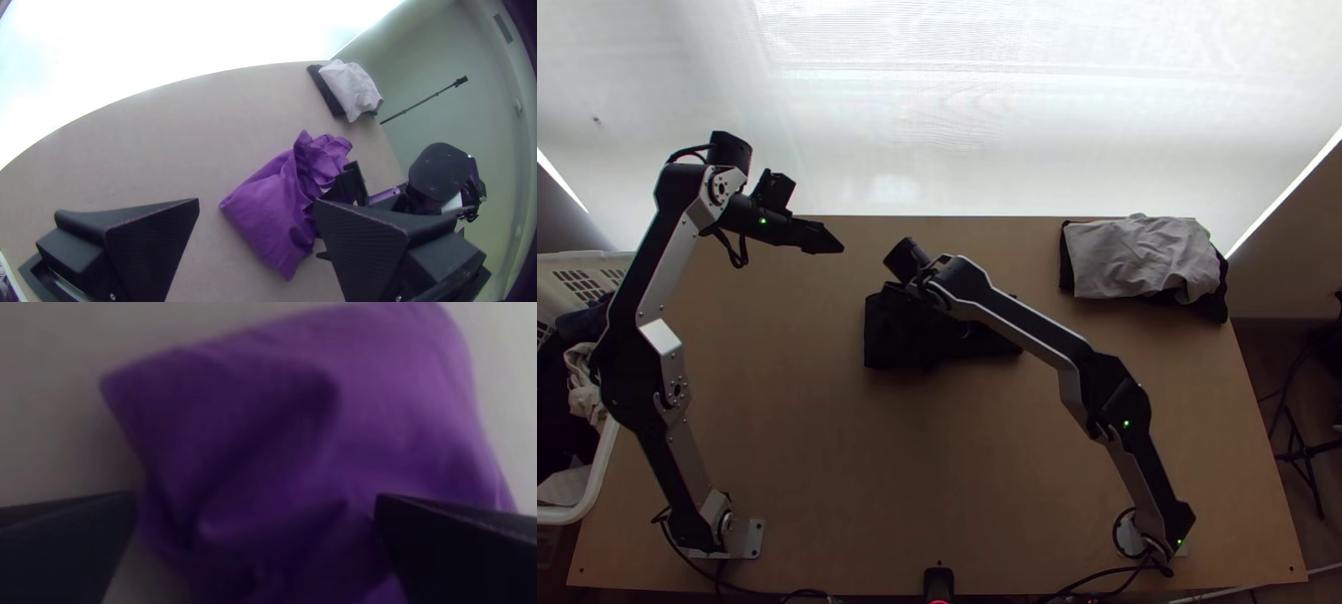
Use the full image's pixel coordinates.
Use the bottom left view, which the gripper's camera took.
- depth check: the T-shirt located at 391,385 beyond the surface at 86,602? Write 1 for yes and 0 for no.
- 1
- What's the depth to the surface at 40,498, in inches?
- Approx. 7.1 in.
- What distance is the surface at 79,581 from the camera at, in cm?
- Approx. 7.5 cm.
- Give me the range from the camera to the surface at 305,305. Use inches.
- Approx. 7.6 in.
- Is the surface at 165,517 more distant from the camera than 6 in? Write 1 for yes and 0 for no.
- 0
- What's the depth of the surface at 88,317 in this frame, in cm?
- Approx. 19.2 cm.
